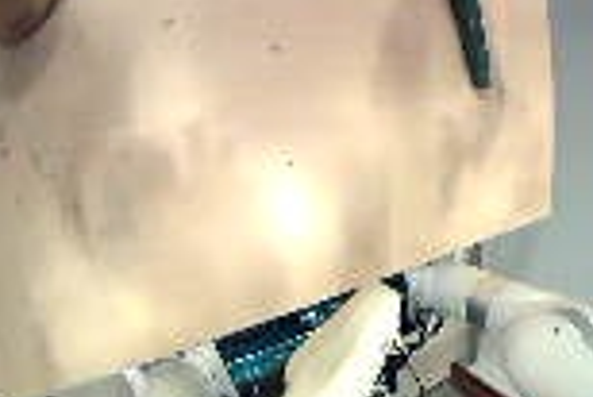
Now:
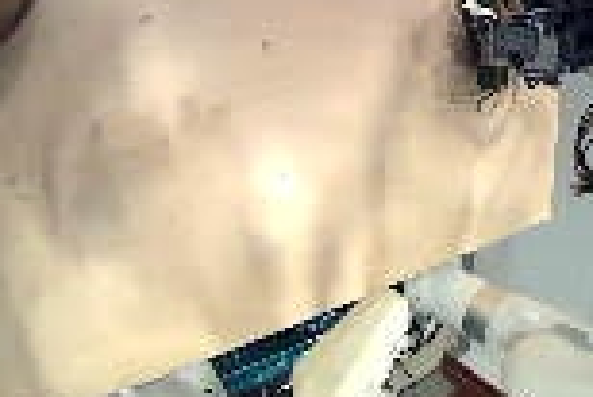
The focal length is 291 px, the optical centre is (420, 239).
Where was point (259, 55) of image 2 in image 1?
[270, 57]
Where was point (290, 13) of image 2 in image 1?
[293, 20]
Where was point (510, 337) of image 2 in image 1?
[510, 325]
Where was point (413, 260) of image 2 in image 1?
[411, 254]
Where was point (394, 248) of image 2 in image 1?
[392, 242]
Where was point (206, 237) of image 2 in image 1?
[214, 224]
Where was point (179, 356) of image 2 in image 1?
[181, 341]
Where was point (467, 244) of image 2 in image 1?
[466, 238]
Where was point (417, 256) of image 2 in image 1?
[415, 250]
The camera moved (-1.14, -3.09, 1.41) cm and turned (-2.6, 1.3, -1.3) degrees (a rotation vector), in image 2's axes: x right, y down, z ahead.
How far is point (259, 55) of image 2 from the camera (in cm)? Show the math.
Match in image 1: (270, 57)
Lens distortion: too large to triangulate
Estimated depth ≈ 23.0 cm
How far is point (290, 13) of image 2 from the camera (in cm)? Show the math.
Match in image 1: (293, 20)
Lens distortion: too large to triangulate
Estimated depth ≈ 23.1 cm
